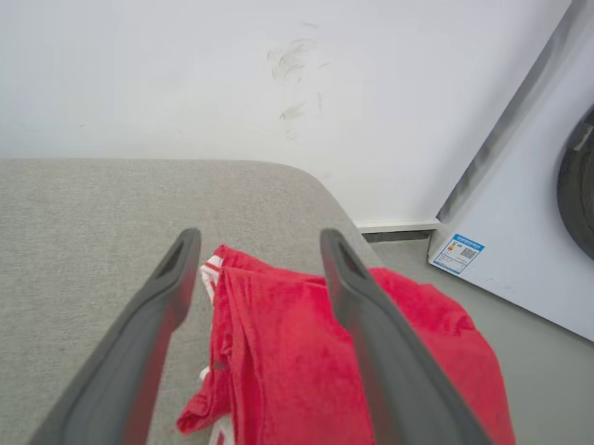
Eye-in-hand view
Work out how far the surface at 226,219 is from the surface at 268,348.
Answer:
Approximately 16.2 centimetres.
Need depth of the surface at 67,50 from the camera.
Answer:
The surface at 67,50 sits about 38.9 centimetres away.
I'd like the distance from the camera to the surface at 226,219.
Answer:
Depth: 31.8 centimetres.
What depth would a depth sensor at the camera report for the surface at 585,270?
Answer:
It's about 74.5 centimetres away.
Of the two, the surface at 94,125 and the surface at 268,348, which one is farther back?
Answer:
My answer is the surface at 94,125.
